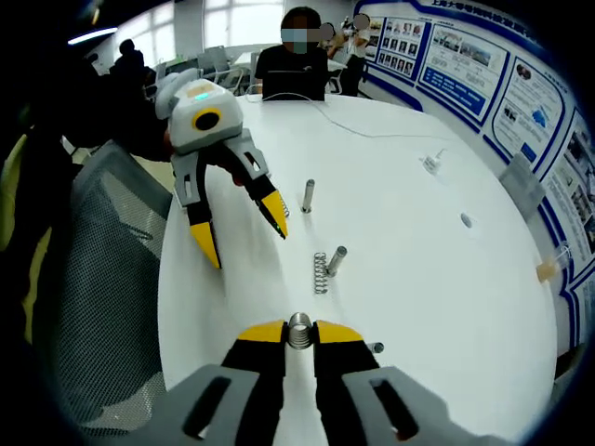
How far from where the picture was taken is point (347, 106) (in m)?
0.60

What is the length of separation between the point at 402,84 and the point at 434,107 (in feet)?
2.51

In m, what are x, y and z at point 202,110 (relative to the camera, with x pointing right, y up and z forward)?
(-0.082, 0.100, 0.126)

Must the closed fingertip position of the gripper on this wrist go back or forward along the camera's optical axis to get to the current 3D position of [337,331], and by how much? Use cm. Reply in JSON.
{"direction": "back", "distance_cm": 3.7}

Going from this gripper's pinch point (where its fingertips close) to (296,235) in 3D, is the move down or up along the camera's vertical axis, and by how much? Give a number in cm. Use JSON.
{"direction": "up", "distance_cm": 5.4}

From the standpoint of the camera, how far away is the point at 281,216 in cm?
19.8

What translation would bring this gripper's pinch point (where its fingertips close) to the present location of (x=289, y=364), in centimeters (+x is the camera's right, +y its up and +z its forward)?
(-1.6, -8.6, 5.3)

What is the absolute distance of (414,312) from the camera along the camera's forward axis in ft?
0.72

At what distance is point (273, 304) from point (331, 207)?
6.79 inches

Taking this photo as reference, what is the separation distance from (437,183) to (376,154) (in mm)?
174

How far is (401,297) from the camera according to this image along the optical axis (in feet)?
0.76

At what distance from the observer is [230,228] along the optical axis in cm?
27.1

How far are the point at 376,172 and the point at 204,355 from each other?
0.43 metres

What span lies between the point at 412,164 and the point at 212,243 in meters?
0.47

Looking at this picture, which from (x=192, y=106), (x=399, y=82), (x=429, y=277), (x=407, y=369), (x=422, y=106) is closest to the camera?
(x=192, y=106)

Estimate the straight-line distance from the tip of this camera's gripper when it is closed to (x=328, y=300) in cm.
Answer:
10.7

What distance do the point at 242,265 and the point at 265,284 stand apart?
1.58 inches

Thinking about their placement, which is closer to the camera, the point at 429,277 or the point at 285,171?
the point at 429,277

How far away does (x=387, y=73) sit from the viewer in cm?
224.2

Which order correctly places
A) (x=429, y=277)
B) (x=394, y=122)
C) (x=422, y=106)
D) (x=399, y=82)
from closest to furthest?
(x=429, y=277) < (x=394, y=122) < (x=422, y=106) < (x=399, y=82)

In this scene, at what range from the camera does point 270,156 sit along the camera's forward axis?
0.37 metres

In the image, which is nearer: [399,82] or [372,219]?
[372,219]

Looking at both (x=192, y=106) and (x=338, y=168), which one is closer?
(x=192, y=106)

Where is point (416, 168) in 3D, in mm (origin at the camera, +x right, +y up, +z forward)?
(291, 153, 413)

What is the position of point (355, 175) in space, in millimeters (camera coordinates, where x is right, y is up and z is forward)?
(107, 107, 364)

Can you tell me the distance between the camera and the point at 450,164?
0.47m

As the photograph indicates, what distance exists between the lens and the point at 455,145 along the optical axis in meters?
0.59
